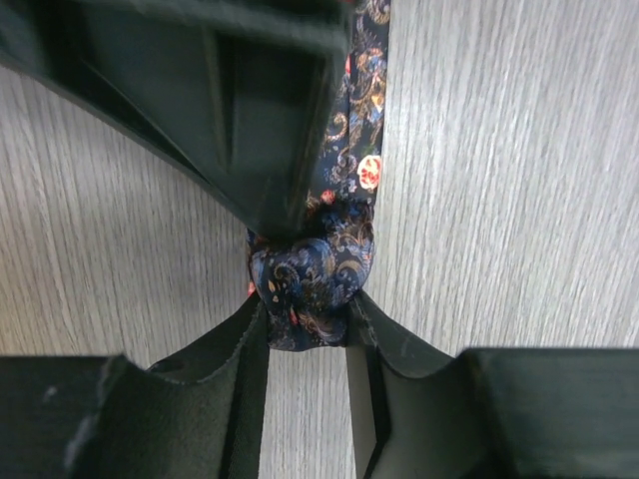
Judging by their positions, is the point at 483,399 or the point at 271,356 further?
the point at 271,356

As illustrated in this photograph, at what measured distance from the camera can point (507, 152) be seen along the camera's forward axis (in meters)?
0.150

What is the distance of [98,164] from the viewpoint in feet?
0.452

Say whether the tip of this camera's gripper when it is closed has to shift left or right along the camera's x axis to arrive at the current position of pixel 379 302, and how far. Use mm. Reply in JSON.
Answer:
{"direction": "right", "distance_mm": 28}

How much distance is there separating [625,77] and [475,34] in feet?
0.202

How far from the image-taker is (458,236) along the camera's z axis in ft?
0.523

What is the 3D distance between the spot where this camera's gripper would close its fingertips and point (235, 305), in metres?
0.034

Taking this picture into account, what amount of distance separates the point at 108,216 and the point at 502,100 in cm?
15.2

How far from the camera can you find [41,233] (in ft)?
0.471

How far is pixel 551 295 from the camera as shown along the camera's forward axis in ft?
0.567

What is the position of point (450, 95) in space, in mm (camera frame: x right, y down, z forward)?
(47, -53, 141)

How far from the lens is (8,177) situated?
13.6 centimetres

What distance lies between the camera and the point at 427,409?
0.031 meters

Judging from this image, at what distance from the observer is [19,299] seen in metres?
0.151

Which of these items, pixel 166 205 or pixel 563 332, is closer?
pixel 166 205

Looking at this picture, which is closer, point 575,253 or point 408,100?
point 408,100

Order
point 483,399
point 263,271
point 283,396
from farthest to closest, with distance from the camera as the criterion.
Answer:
point 263,271 > point 283,396 > point 483,399

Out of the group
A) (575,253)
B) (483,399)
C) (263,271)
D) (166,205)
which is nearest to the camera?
(483,399)

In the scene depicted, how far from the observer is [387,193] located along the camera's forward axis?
15.1 cm

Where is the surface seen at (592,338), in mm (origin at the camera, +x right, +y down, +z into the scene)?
(128, 46, 183)

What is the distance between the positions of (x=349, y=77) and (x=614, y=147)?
0.111 meters

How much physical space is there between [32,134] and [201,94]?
0.087 meters

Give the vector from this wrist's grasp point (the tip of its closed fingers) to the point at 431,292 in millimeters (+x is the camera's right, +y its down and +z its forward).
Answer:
(51, 4, 17)

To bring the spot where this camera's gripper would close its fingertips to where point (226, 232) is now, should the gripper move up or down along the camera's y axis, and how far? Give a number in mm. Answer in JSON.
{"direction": "up", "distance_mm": 22}

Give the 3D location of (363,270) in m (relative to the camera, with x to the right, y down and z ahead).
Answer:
(0.014, 0.009, 0.128)

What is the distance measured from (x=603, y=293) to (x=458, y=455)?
0.188 meters
